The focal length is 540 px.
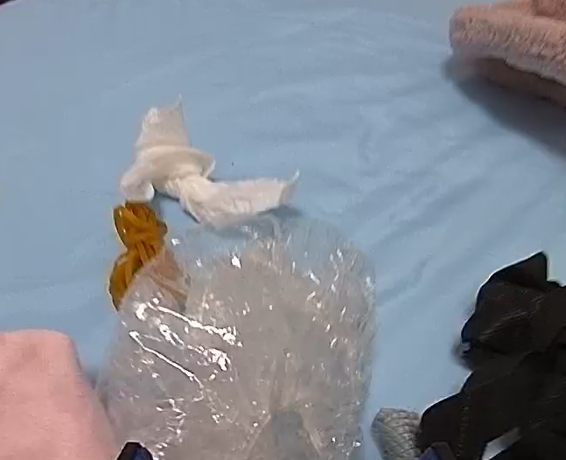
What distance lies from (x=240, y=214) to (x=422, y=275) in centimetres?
10.2

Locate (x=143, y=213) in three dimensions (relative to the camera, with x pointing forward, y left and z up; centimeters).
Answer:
(28.6, 7.5, 1.0)

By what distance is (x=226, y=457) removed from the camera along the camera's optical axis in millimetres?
152

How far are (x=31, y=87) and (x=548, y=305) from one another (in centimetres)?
42.1

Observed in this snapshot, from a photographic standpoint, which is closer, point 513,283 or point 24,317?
point 513,283

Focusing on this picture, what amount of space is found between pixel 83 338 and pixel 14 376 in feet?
0.290

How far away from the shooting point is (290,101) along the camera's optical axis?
0.399 m

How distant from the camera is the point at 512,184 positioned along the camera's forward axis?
34.6 centimetres

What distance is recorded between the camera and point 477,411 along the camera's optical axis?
179mm

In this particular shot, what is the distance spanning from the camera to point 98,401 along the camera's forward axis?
17.4 centimetres

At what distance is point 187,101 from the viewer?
0.395 m

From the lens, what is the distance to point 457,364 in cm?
24.6

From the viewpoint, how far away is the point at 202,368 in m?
0.163

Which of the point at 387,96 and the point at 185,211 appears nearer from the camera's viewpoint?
the point at 185,211

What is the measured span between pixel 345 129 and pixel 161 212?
145mm

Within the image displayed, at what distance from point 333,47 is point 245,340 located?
0.367 metres

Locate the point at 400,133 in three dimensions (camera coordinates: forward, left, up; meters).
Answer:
(0.377, -0.083, 0.070)

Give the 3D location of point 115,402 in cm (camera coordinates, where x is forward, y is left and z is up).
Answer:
(16.4, 5.5, -5.5)

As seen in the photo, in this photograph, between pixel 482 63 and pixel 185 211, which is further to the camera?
pixel 482 63

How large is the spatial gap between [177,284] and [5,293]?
0.483 ft

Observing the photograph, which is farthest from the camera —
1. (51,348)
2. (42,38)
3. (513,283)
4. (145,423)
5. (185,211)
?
(42,38)

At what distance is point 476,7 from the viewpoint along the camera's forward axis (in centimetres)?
36.3

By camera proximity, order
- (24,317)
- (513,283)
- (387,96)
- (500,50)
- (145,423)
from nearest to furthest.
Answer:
(145,423)
(513,283)
(24,317)
(500,50)
(387,96)
